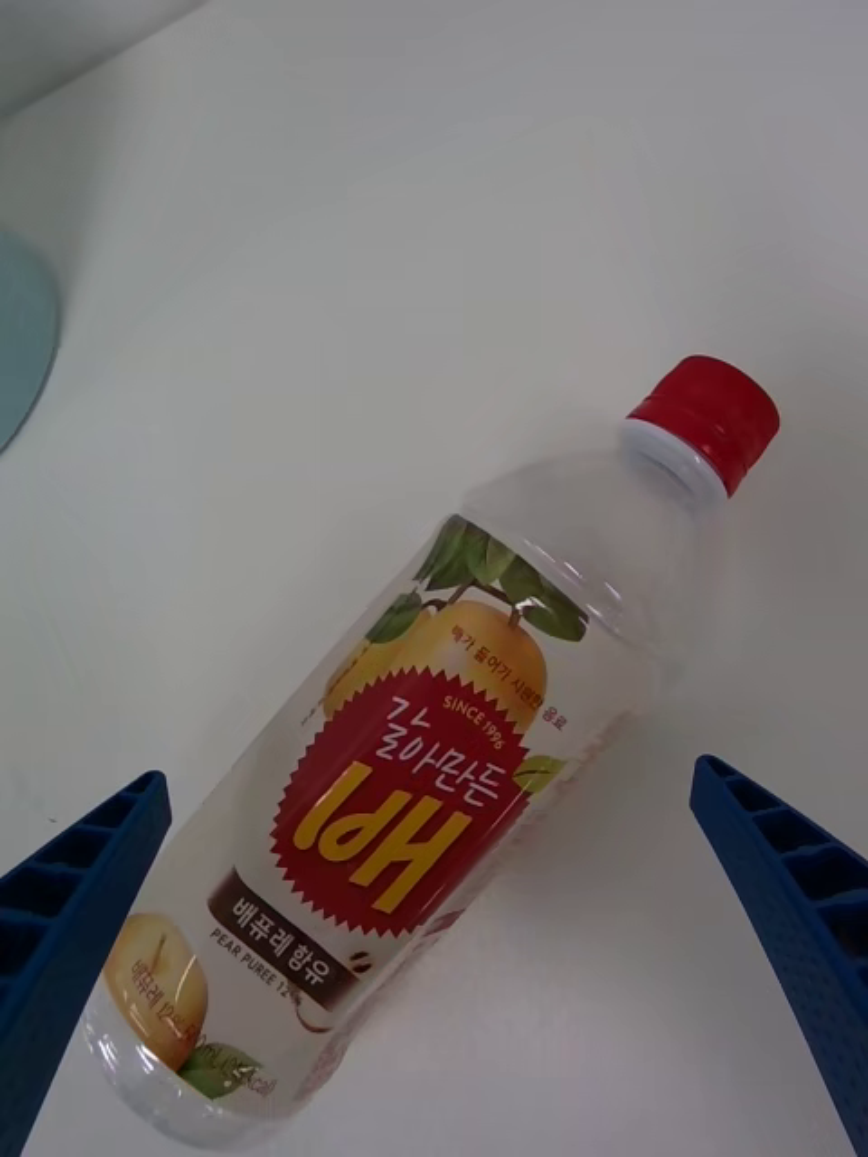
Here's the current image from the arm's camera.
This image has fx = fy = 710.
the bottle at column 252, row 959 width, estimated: 0.059 m
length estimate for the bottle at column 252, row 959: 0.207 m
